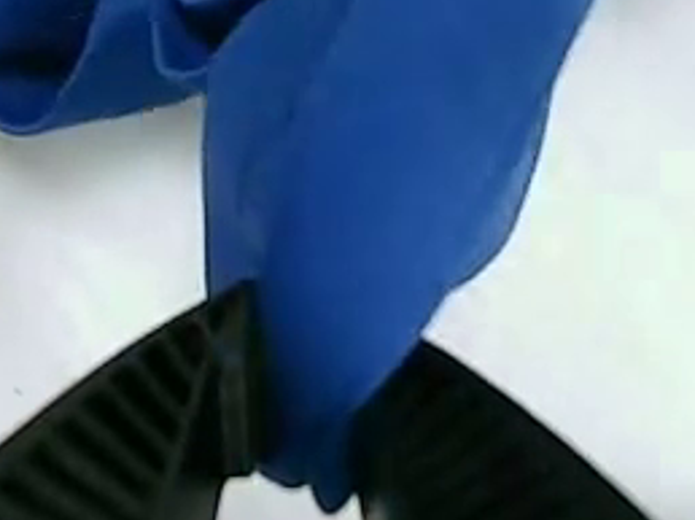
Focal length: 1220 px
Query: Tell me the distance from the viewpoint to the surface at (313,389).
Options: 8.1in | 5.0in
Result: 5.0in
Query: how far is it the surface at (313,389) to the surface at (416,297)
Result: 0.6in
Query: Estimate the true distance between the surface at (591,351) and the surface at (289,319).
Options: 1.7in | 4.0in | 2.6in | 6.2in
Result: 4.0in
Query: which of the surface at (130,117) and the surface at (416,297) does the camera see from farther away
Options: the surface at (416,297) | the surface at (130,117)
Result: the surface at (130,117)
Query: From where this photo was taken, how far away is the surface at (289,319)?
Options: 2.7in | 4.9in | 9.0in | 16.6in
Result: 4.9in
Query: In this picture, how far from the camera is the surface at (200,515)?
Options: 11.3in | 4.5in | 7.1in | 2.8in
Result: 4.5in
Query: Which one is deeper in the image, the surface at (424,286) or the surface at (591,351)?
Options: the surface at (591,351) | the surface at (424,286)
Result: the surface at (591,351)
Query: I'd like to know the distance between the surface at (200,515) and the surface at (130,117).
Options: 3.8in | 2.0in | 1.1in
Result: 3.8in
